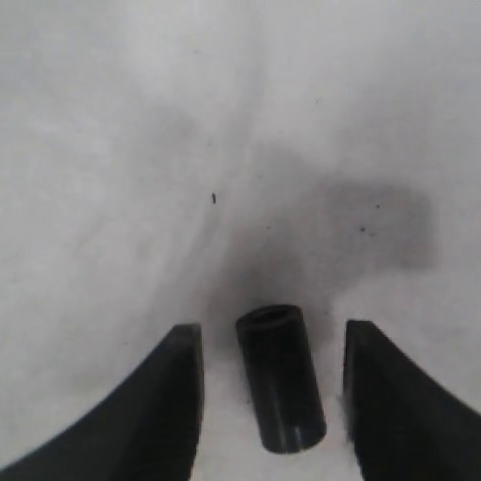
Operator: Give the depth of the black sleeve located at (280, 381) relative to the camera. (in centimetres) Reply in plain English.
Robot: The black sleeve located at (280, 381) appears at a camera distance of 12.2 cm.
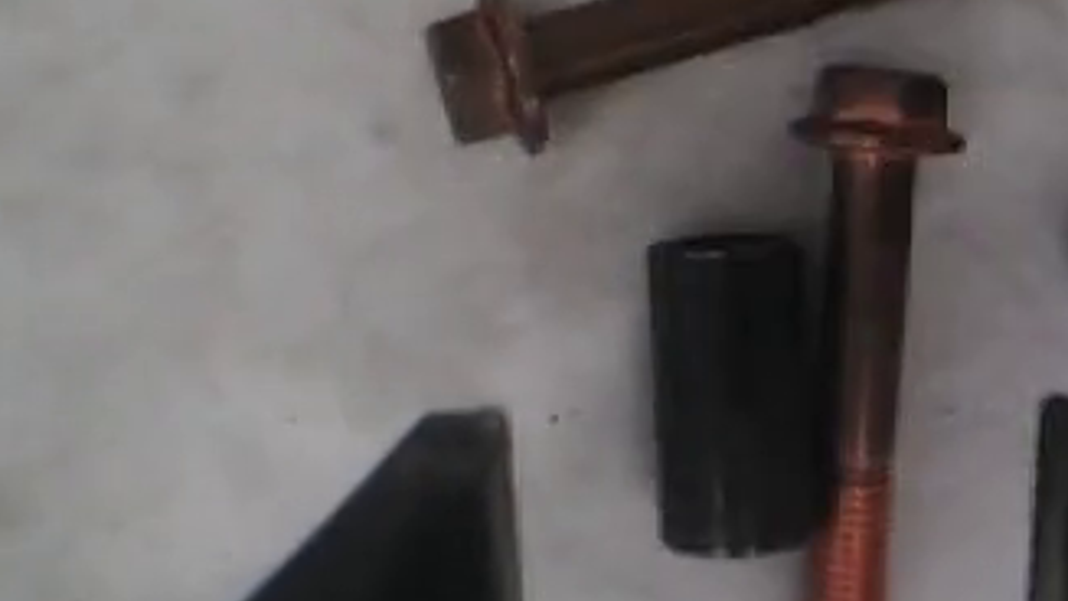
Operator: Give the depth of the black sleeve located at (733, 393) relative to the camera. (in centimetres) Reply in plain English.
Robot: The black sleeve located at (733, 393) appears at a camera distance of 18.9 cm.
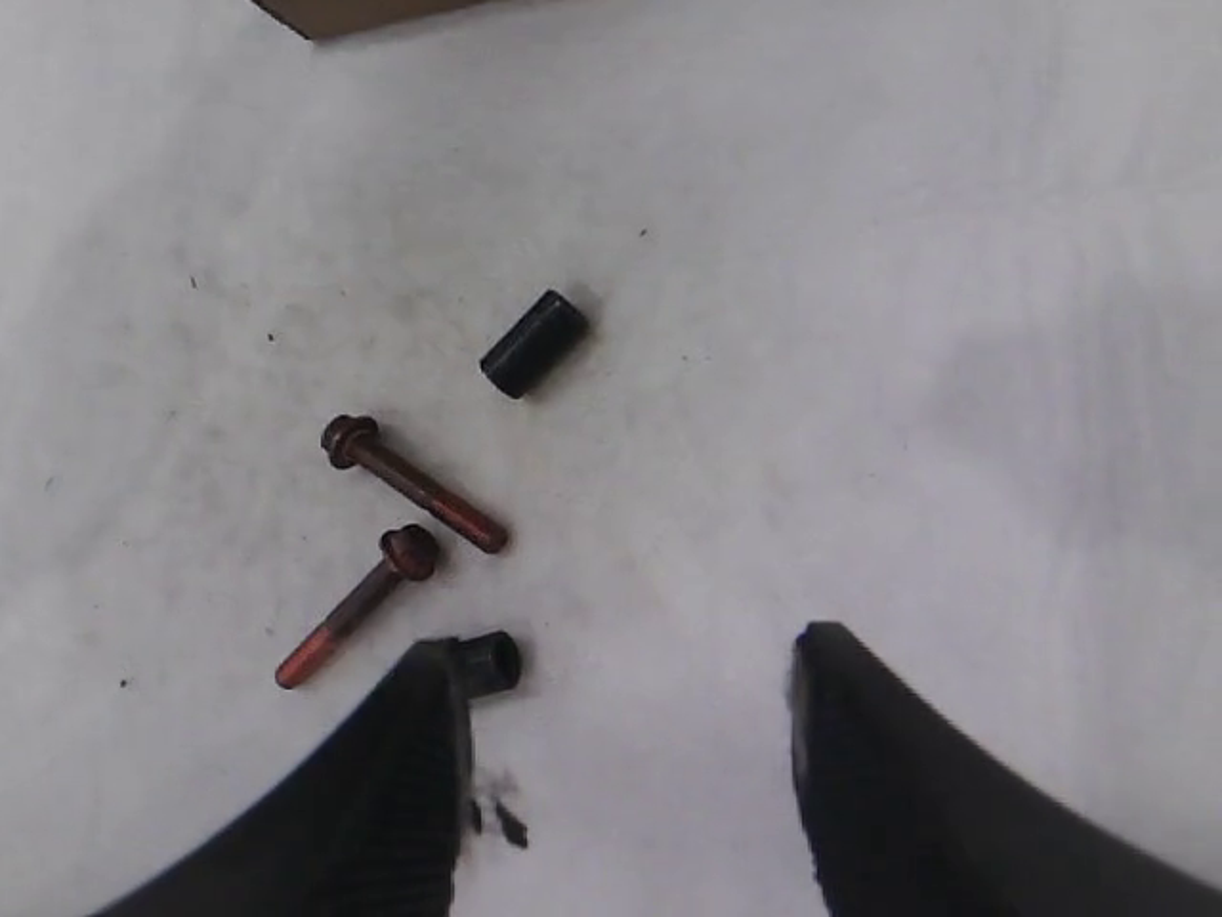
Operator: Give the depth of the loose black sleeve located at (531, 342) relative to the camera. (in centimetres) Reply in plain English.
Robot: The loose black sleeve located at (531, 342) appears at a camera distance of 28.6 cm.
